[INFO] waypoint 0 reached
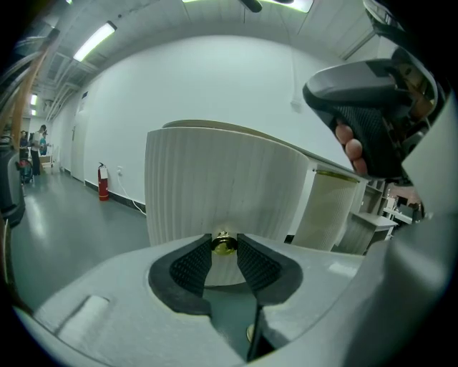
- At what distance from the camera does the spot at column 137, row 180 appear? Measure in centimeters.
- 98.8 cm
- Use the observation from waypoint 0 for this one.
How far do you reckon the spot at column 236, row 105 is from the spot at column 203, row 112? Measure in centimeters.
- 29.0 cm
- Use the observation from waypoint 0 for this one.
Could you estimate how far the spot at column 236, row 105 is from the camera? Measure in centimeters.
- 80.7 cm
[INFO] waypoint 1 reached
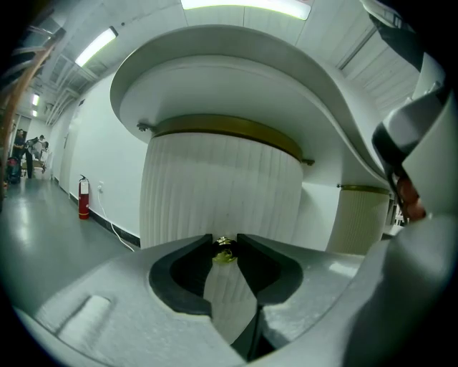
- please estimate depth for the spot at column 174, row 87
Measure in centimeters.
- 9.1 cm
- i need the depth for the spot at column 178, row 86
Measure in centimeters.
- 9.1 cm
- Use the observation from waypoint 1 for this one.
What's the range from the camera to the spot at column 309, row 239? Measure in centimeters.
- 67.9 cm
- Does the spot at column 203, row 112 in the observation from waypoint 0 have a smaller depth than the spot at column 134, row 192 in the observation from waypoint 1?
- no
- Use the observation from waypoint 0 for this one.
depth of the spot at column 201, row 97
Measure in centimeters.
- 80.8 cm
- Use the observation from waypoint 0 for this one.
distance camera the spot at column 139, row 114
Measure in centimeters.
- 85.7 cm
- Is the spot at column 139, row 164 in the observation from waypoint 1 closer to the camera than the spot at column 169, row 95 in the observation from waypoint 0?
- yes
